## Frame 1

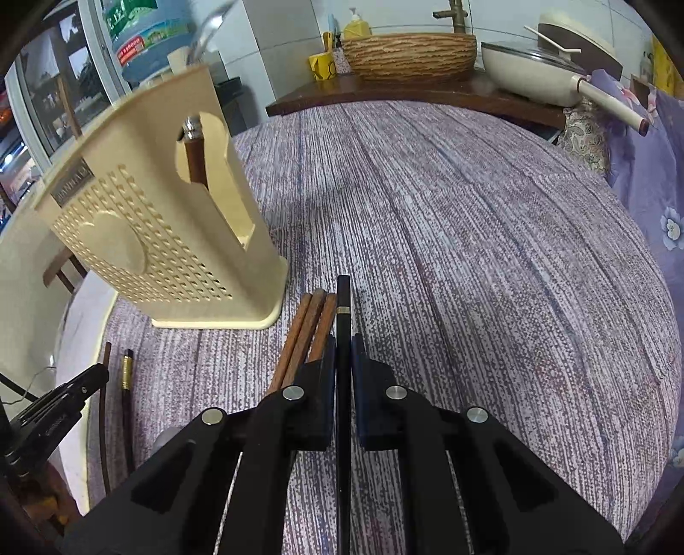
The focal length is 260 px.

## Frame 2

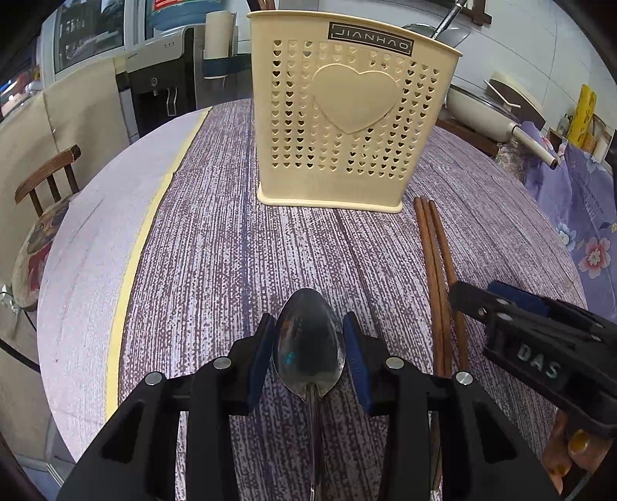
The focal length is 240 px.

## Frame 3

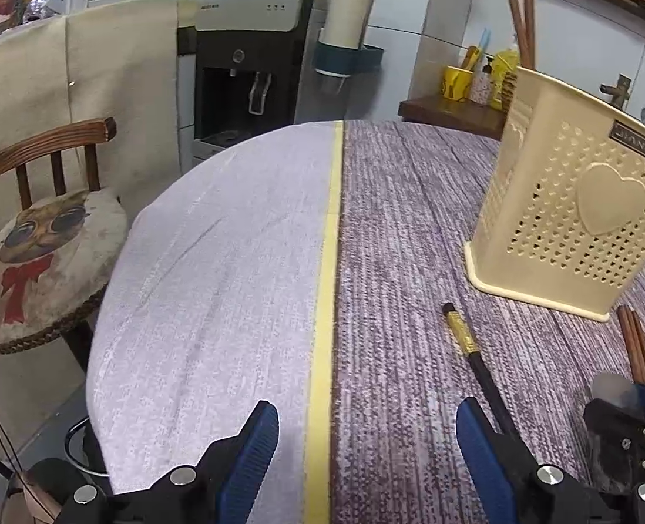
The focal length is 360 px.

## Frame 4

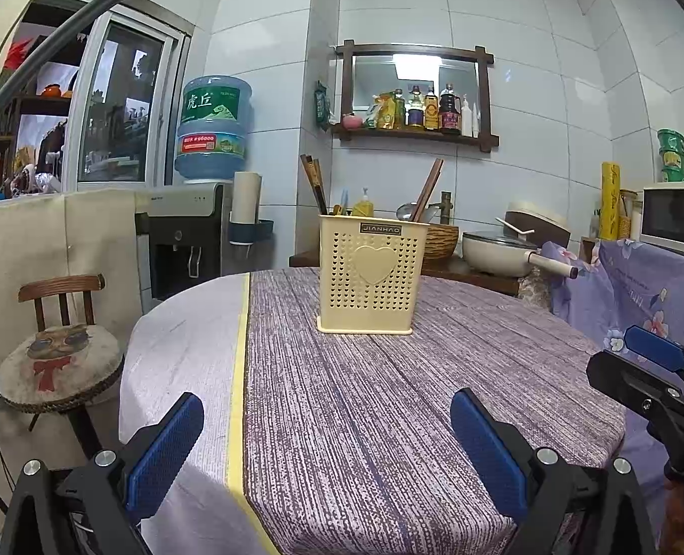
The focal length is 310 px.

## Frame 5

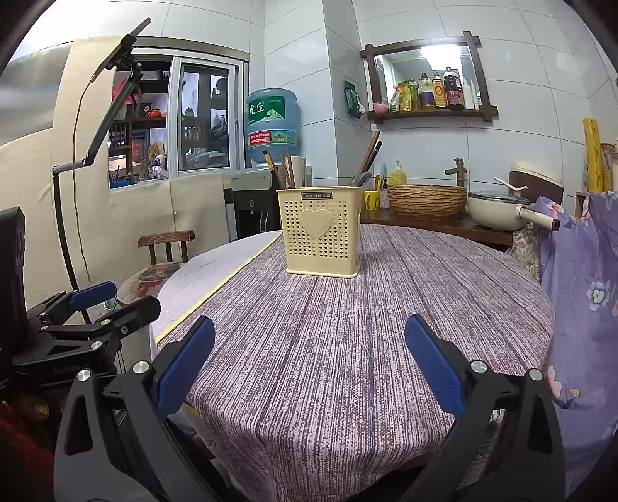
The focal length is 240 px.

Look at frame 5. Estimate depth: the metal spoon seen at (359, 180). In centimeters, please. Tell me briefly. Depth: 39.4 cm.
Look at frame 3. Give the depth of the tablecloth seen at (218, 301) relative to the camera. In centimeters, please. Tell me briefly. Its depth is about 20.9 cm.
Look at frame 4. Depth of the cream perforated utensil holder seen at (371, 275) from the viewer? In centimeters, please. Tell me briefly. Its depth is about 39.6 cm.
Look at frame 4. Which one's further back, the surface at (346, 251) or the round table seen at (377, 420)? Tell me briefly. That would be the surface at (346, 251).
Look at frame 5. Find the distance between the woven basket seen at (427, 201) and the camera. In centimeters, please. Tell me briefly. Roughly 84.0 cm.
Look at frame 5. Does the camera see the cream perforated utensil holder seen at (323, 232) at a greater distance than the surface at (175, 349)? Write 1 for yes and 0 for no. 1
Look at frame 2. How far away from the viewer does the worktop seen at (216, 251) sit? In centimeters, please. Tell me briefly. 16.1 cm, roughly.
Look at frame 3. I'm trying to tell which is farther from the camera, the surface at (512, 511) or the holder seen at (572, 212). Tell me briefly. Looks like the holder seen at (572, 212).
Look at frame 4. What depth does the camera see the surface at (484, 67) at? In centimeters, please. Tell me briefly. Approximately 112.5 cm.
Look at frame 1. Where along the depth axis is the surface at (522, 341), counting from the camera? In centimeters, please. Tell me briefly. The surface at (522, 341) sits about 12.7 cm away.
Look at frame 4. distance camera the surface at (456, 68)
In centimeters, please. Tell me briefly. 119.2 cm, roughly.
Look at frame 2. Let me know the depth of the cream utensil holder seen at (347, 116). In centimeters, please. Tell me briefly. Its depth is about 13.5 cm.
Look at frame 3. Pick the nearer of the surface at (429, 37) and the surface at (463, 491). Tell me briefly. The nearer one is the surface at (463, 491).
